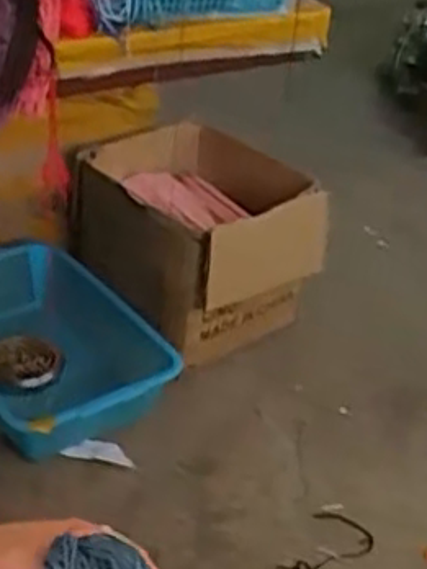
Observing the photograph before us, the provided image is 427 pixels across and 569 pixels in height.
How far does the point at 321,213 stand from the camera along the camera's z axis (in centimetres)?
158.2

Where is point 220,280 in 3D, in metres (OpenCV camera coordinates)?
(0.010, -0.005, 1.513)

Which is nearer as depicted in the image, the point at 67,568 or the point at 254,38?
the point at 67,568

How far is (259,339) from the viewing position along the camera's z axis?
1.715m

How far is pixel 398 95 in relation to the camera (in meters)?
2.654

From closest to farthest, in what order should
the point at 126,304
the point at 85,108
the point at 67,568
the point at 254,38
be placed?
1. the point at 67,568
2. the point at 254,38
3. the point at 126,304
4. the point at 85,108

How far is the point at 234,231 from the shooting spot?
152.9 cm

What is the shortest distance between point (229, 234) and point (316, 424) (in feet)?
1.151

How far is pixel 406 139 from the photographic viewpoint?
8.185 feet

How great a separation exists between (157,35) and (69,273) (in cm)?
65.8

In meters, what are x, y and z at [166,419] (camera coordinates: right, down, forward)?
(-0.081, 0.231, 1.593)

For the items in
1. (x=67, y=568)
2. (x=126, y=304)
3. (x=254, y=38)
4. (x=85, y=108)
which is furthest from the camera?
(x=85, y=108)

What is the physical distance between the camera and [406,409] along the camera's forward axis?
1.631 metres

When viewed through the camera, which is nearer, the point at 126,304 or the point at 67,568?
the point at 67,568

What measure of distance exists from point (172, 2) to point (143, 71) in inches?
3.31

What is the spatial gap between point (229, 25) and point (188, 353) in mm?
624

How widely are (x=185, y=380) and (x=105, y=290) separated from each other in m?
0.208

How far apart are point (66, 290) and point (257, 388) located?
378 mm

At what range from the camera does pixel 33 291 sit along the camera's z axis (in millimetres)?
1690

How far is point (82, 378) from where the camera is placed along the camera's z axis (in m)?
1.612

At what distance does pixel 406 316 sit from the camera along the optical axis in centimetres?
196.9

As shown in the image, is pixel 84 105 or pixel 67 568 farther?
pixel 84 105

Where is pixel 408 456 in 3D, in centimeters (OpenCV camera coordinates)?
(32.0, 28.4, 153.1)
